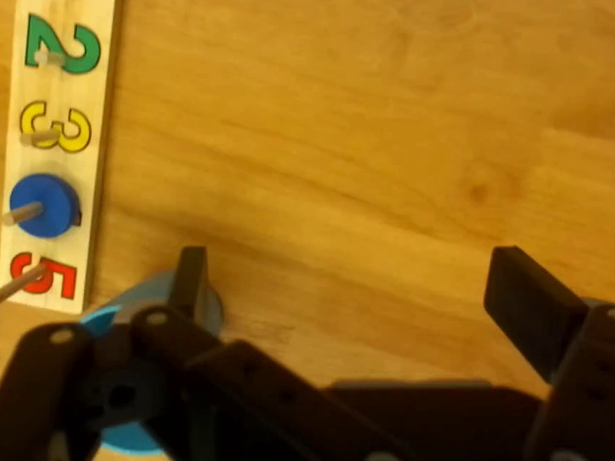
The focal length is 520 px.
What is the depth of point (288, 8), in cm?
28.6
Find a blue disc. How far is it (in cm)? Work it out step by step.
Location: (41, 188)
Endpoints: (32, 174), (59, 235)
Size in the image = √((59 − 32)² + (235 − 174)²) = 67 px
Physical size ≈ 3.8 cm
Distance = focal length × physical size ÷ size in the image = 520 × 3.8 ÷ 67 = 29.5 cm
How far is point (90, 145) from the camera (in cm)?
30.1
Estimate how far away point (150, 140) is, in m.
0.308
